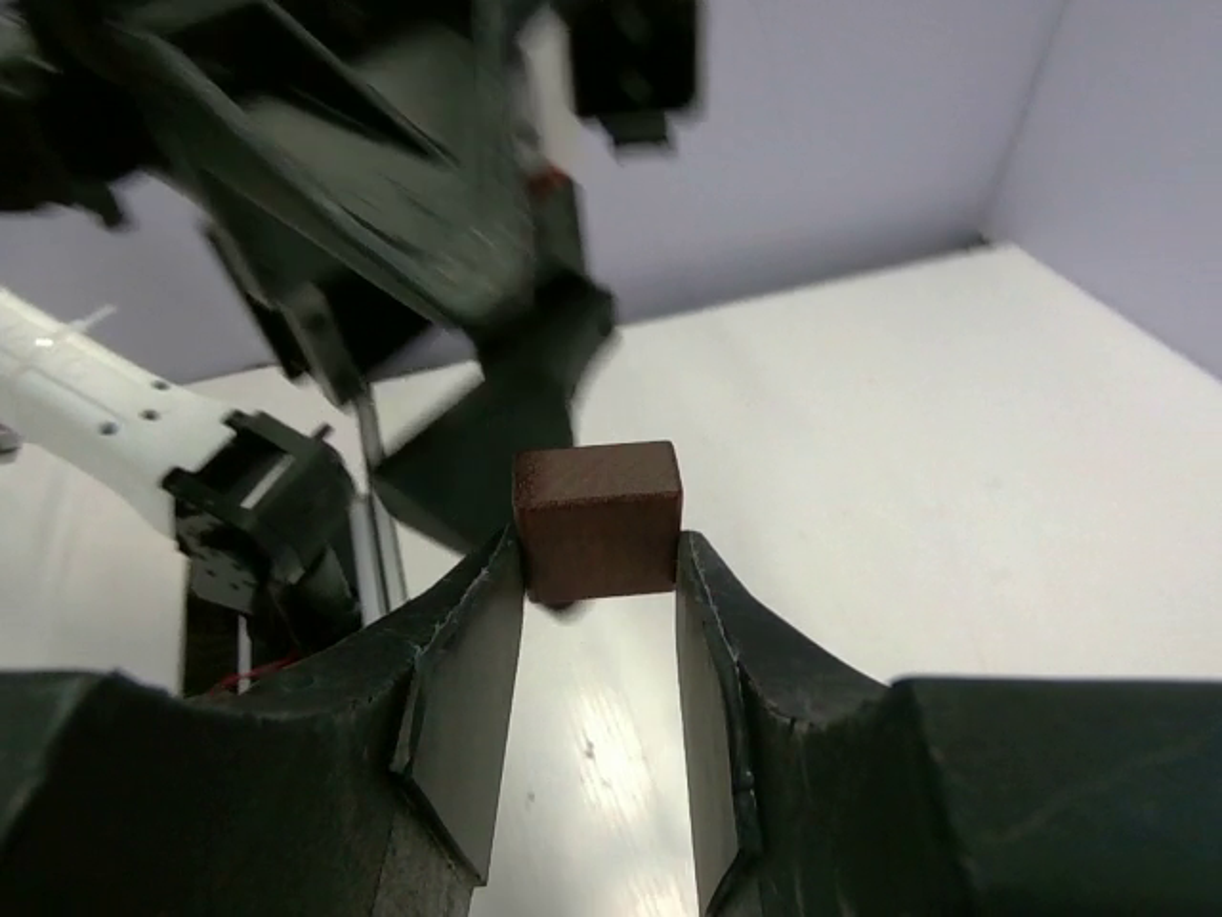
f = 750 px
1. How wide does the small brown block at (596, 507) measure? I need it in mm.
It measures about 30 mm.
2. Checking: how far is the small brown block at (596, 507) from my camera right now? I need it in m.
Estimated at 0.134 m.
